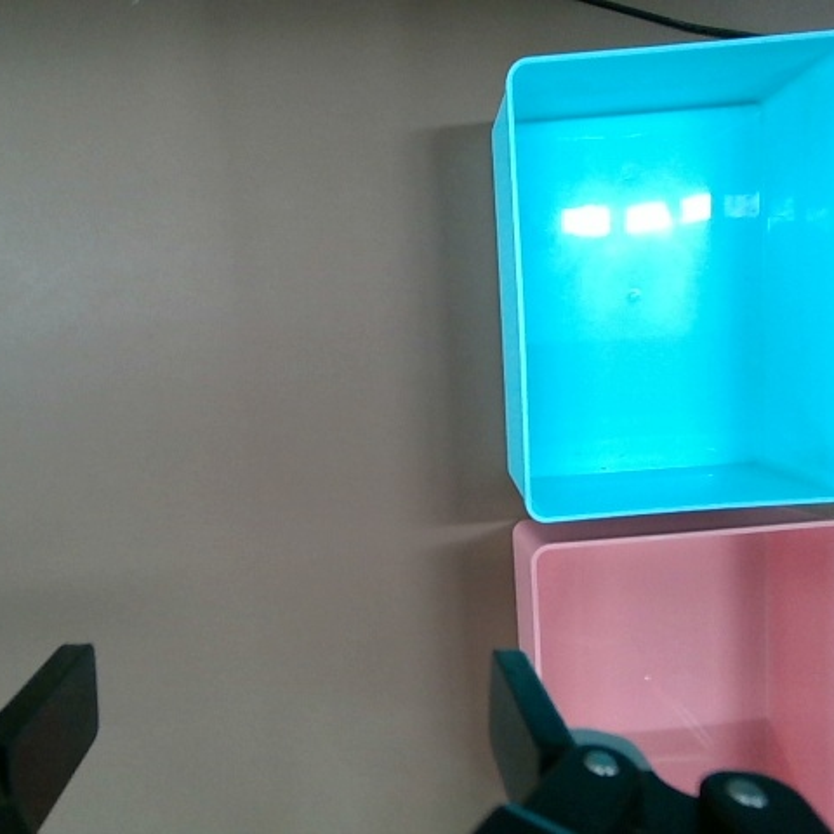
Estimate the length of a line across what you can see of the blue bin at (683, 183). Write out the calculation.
True size ≈ 32.3 cm
Edge pixels: (679, 46), (701, 507)
Size in pixels = √((701 - 679)² + (507 - 46)²) = 462 px
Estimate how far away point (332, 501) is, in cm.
58.7
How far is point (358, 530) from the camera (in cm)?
59.0
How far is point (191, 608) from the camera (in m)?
0.601
